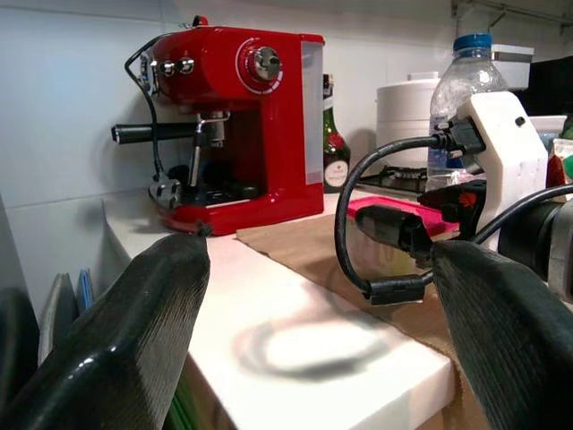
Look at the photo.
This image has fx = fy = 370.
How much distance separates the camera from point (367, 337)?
Approx. 257 millimetres.

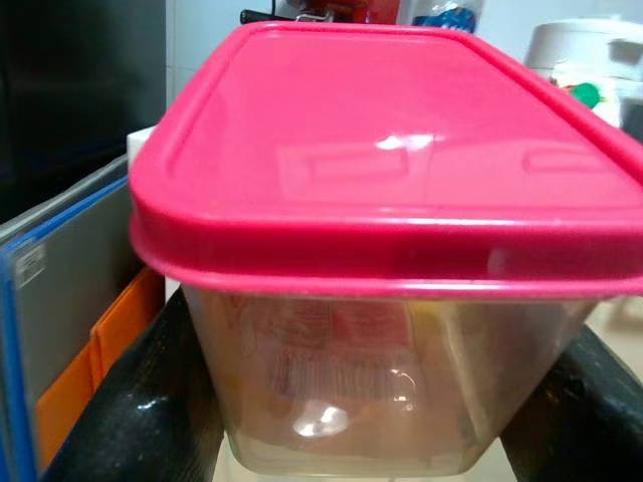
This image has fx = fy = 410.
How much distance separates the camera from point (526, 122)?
Approx. 61 millimetres.

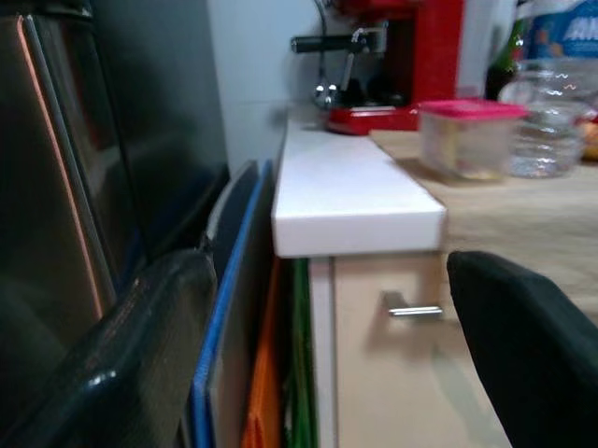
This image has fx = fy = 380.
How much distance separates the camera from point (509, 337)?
Approx. 74 millimetres.

